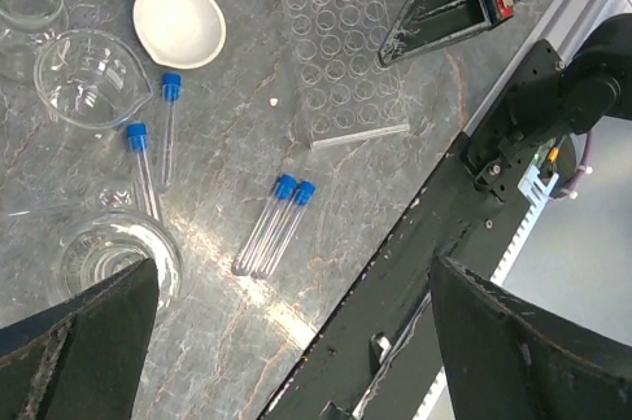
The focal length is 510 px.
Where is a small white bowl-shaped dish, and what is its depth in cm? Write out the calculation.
Position in the image: (179, 21)
Edges: (134, 23), (225, 23)
Apparent span = 225 − 134 = 91 px
Actual span ≈ 6.4 cm
Distance from the camera = focal length × actual span ÷ apparent span = 510 × 6.4 ÷ 91 = 35.9 cm
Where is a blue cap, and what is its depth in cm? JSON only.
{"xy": [306, 189], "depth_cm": 40.0}
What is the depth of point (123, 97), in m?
0.354
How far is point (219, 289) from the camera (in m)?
0.369
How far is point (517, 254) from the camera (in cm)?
51.1
